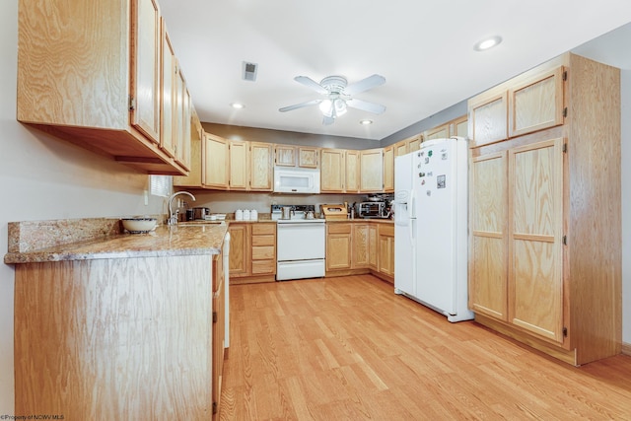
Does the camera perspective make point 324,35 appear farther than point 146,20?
Yes

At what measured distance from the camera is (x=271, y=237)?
12.8ft

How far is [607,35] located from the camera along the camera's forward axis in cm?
206

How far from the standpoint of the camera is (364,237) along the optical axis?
4.27 metres

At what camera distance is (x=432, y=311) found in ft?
9.22

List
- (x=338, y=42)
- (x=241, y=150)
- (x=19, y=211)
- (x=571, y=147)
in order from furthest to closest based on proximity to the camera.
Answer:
1. (x=241, y=150)
2. (x=338, y=42)
3. (x=571, y=147)
4. (x=19, y=211)

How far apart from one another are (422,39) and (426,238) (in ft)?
6.06

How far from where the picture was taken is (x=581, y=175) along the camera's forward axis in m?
1.84

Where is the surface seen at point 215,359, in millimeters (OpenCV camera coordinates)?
(-461, 687, 1231)

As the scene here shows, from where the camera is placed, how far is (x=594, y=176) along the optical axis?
190 centimetres

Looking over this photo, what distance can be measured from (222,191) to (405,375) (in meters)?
3.56

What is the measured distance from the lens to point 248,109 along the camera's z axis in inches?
143

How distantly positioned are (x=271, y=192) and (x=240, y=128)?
115cm

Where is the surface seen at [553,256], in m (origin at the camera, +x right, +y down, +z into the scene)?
(1.68, 0.33, 1.88)

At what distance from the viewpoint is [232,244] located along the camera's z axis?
377cm

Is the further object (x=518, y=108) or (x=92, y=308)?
(x=518, y=108)

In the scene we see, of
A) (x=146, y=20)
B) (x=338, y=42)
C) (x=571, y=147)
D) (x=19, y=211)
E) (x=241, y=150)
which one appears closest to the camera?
(x=19, y=211)

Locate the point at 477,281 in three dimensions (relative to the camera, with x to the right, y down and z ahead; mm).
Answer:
(1506, 659, 2480)

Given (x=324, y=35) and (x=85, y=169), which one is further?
(x=324, y=35)

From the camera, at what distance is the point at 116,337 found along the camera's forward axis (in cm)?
101

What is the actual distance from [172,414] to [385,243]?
3276 millimetres

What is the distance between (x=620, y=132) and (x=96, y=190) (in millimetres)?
3589

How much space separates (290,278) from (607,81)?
12.3ft
